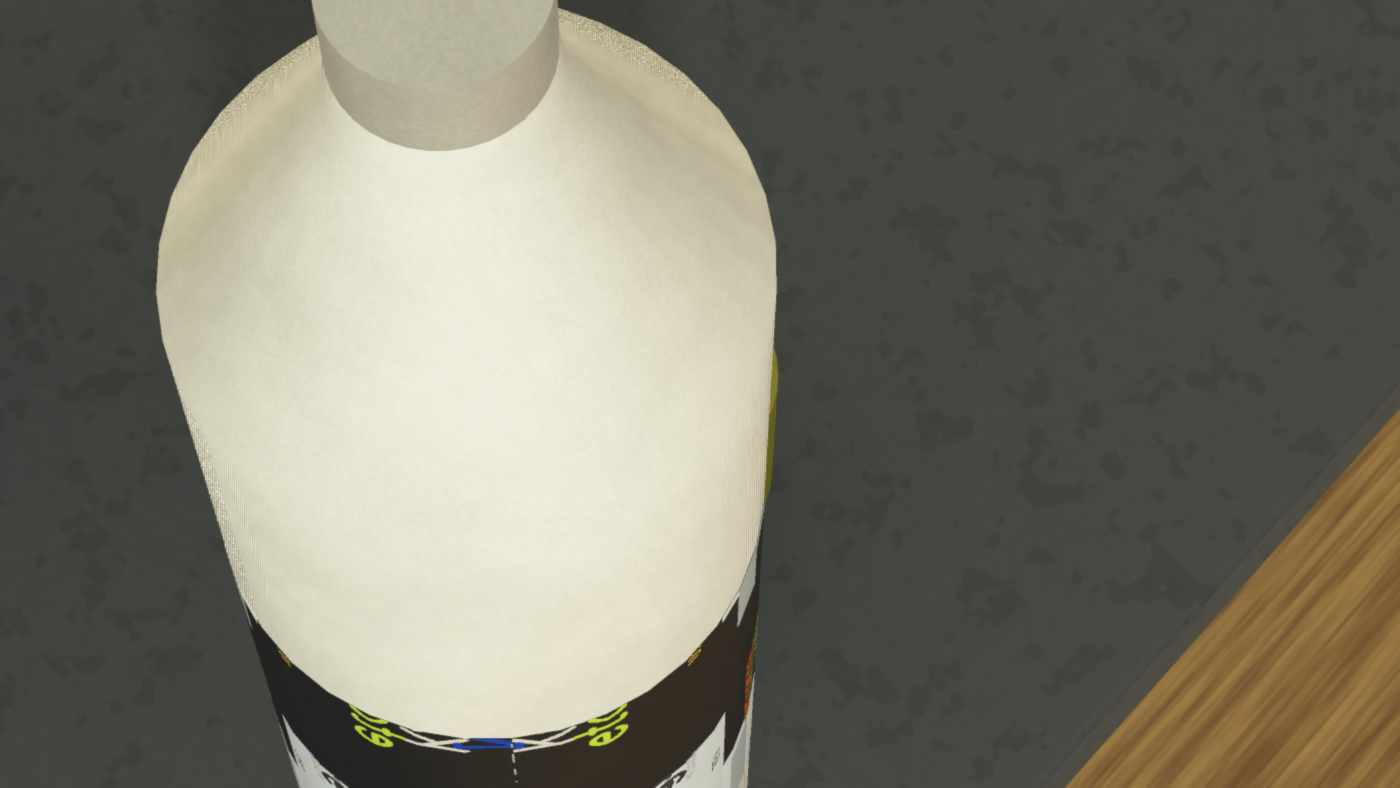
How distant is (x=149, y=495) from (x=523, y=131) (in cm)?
31.5

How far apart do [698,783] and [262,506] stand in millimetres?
153

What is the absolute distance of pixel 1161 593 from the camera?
0.74 metres

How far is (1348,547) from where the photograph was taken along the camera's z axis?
1.61m

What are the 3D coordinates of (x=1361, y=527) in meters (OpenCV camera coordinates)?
(0.297, 0.060, 1.611)

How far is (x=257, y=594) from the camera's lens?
55.1 centimetres

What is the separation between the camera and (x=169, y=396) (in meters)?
0.76

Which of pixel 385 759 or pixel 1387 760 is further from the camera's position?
pixel 1387 760

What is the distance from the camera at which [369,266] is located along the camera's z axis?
0.46 m

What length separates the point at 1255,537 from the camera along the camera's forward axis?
0.74 meters

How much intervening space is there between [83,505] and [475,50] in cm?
33.4

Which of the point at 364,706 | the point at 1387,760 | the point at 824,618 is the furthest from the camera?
the point at 1387,760

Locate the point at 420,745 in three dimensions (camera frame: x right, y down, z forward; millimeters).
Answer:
(-44, 56, 568)

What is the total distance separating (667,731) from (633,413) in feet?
0.38

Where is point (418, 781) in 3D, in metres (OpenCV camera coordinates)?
(-0.046, 0.063, 0.586)

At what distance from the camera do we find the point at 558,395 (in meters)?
0.48

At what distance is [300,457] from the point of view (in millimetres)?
487

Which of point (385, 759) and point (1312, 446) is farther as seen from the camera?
point (1312, 446)

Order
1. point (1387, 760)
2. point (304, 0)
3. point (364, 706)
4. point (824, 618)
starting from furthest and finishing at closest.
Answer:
1. point (1387, 760)
2. point (304, 0)
3. point (824, 618)
4. point (364, 706)

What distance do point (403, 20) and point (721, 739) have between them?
8.79 inches

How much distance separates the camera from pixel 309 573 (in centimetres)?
51.5
